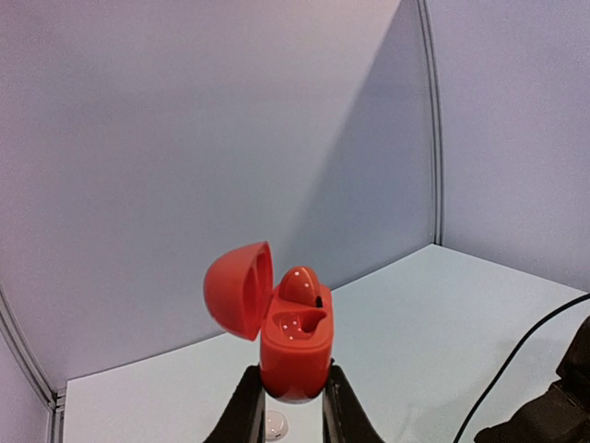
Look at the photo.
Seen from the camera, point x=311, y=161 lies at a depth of 27.5 in.
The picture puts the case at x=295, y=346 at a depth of 3.0 in.
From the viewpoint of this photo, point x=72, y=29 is 15.3 in away.
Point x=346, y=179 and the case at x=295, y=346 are 27.9 in apart.
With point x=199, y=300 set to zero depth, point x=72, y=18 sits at -9.3 in.
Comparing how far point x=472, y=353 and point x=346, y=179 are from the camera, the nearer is point x=472, y=353.
